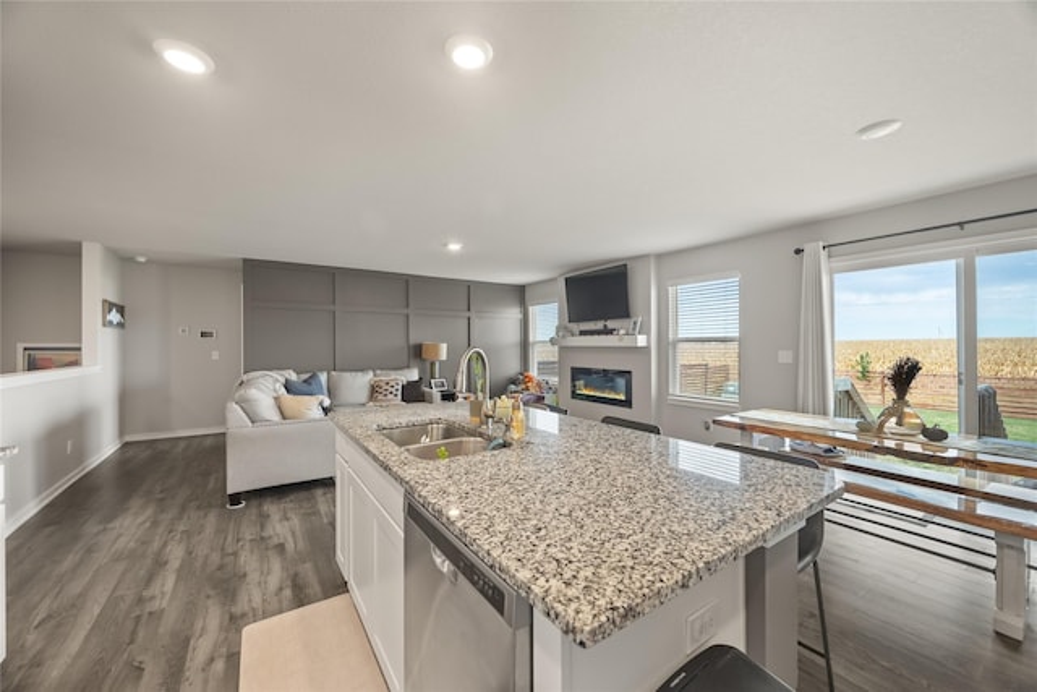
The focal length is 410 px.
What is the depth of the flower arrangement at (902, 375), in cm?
237.1
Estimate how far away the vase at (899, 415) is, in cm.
243.0
